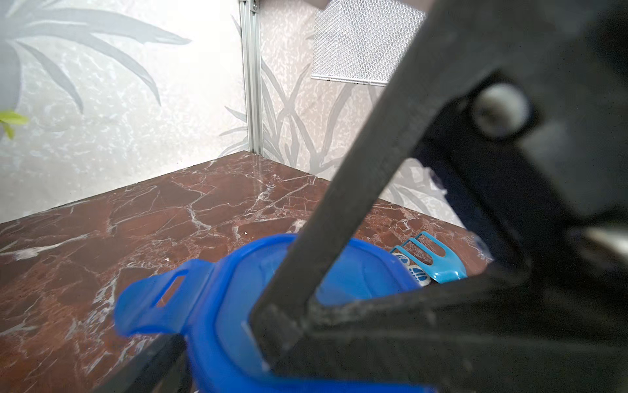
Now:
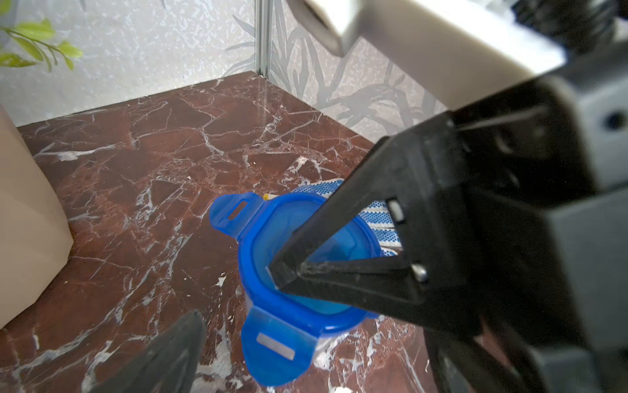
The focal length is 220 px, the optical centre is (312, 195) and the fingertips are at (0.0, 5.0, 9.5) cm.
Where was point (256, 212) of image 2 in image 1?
[206, 280]
